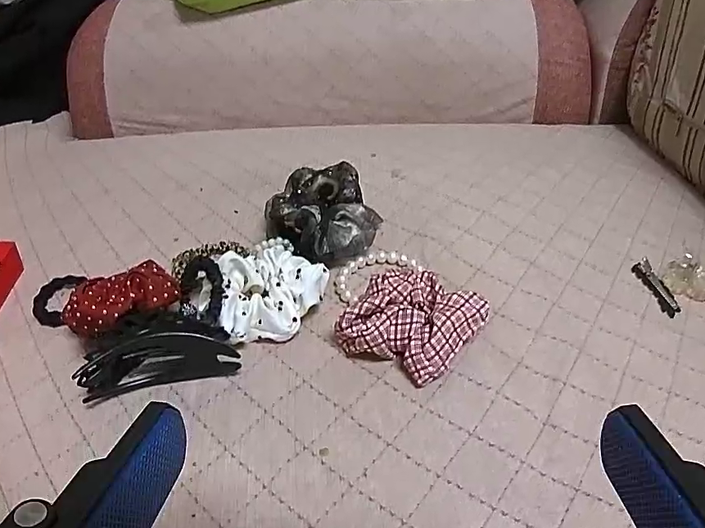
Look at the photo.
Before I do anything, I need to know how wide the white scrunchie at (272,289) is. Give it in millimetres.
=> 70 millimetres.
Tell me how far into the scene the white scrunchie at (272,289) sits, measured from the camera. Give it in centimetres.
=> 33.3 centimetres.
